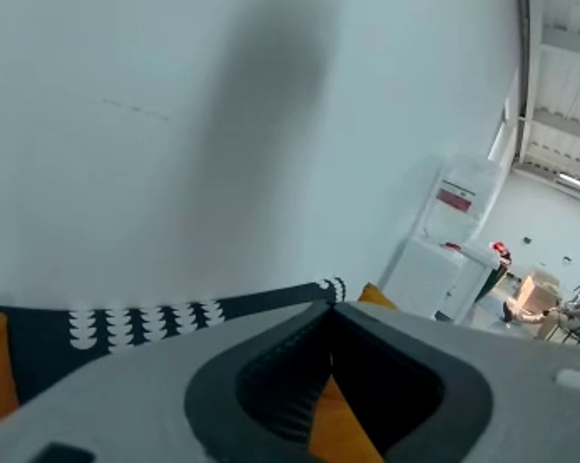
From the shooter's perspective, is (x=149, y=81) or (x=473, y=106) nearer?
(x=149, y=81)

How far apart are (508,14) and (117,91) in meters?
2.16

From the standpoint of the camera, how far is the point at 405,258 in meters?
1.18

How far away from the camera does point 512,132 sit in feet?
8.68

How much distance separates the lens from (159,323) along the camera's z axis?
19.39 inches

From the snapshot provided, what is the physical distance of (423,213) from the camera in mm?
1200

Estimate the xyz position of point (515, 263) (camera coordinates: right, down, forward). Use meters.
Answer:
(4.675, 0.901, 4.166)

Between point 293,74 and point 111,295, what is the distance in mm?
541

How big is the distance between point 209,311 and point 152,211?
0.890ft

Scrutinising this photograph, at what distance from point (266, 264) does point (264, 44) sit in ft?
1.65

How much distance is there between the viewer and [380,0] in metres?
0.41

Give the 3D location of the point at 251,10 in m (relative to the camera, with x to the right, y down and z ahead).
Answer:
(-0.075, -0.348, 0.313)

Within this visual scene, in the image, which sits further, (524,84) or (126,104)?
(524,84)

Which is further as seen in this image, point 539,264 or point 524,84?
point 539,264

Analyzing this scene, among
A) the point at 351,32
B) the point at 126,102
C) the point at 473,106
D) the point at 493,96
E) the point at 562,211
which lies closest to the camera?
the point at 126,102

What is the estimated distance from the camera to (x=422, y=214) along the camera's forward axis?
47.67 inches

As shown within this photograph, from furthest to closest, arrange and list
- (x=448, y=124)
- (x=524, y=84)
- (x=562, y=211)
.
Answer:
(x=562, y=211) > (x=524, y=84) > (x=448, y=124)

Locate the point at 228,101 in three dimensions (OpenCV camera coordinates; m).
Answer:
(-0.109, -0.213, 0.384)

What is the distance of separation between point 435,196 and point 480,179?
0.24 metres

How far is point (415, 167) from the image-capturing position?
0.93 metres

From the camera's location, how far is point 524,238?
13.239ft

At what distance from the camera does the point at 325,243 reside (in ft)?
2.56

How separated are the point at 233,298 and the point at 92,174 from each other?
41.9 cm
